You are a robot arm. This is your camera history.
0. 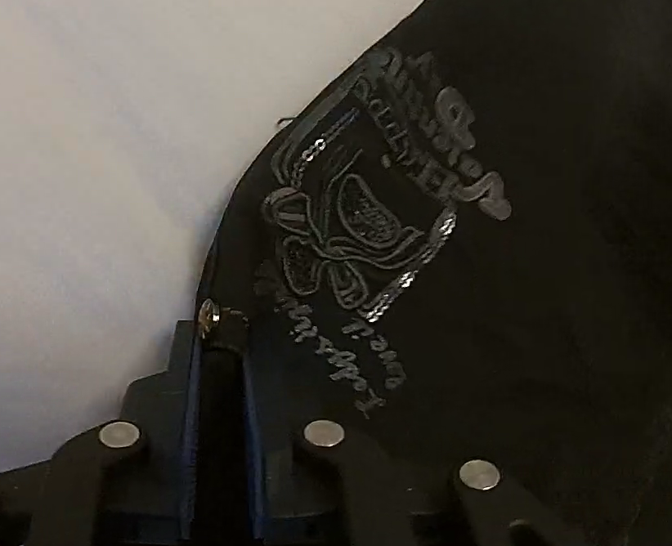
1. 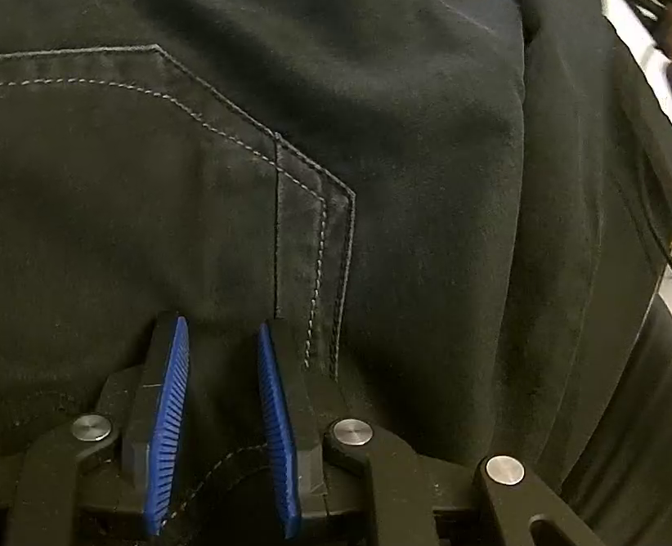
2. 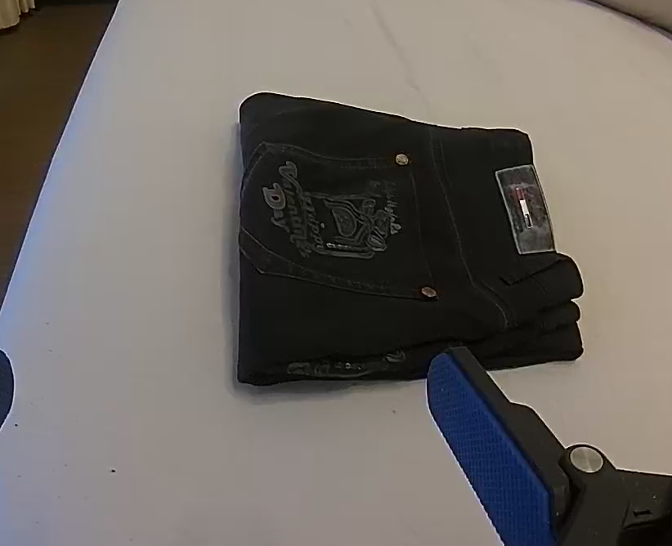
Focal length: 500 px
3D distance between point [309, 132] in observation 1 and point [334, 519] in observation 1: 10.0 centimeters
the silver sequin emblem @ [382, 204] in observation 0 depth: 14.7 centimeters
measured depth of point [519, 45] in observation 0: 18.5 centimeters
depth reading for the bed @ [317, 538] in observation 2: 23.4 centimeters
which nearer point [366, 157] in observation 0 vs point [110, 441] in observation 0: point [110, 441] in observation 0
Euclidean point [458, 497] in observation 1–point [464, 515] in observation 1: 0.3 centimeters
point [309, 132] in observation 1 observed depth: 13.5 centimeters
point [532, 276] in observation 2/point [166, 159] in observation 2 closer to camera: point [532, 276] in observation 2
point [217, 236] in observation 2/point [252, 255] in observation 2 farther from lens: point [217, 236] in observation 2
